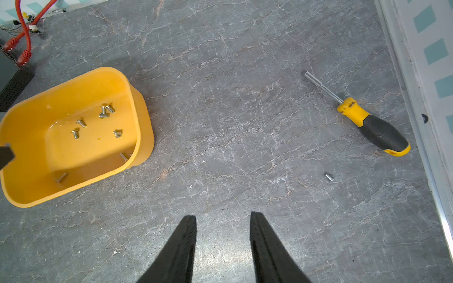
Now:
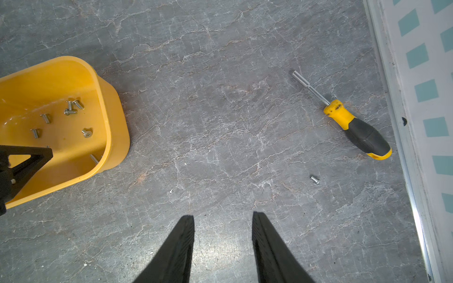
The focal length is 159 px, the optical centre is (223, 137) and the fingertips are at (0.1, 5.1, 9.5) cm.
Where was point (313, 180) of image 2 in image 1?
[327, 177]
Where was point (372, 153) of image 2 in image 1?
[388, 149]
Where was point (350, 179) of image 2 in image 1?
[366, 176]
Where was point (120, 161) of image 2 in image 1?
[145, 159]
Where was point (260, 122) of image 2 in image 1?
[274, 121]
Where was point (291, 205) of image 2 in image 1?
[307, 201]
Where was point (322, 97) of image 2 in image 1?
[335, 95]
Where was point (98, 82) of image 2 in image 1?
[129, 88]
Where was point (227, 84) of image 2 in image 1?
[242, 86]
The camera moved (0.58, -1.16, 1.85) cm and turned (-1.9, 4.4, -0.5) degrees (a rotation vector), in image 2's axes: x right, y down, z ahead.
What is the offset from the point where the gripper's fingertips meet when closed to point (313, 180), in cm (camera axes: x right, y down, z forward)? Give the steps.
In image 1: (327, 177)
Lens distortion: small
With the camera's turn undone = (327, 177) rotated by (1.9, -4.4, 0.5) degrees = (309, 171)
Shift in y = 171 - 180 = -9 px, too small to triangulate
Depth by eye ≈ 25.8 cm
Right of the camera ≈ 14.7 cm
Down from the camera ≈ 6.6 cm
Offset = (right, down, depth) - fingertips = (14.7, 6.6, 25.8) - (0.1, 5.1, 9.5) = (14.6, 1.5, 16.3) cm
Between the fingers? no
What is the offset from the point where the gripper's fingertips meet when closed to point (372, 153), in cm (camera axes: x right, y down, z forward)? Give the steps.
In image 1: (388, 149)
Lens distortion: small
With the camera's turn undone = (388, 149) rotated by (1.9, -4.4, 0.5) degrees = (364, 144)
Shift in y = 144 - 153 = -9 px, too small to triangulate
Depth by eye ≈ 23.8 cm
Right of the camera = (x - centre x) · depth / focal length = (372 - 223) · 23.8 / 159 = 22.3 cm
Down from the camera = (y - centre y) · depth / focal length = (153 - 137) · 23.8 / 159 = 2.4 cm
Offset = (right, down, depth) - fingertips = (22.3, 2.4, 23.8) - (0.1, 5.1, 9.5) = (22.2, -2.7, 14.3) cm
Between the fingers? no
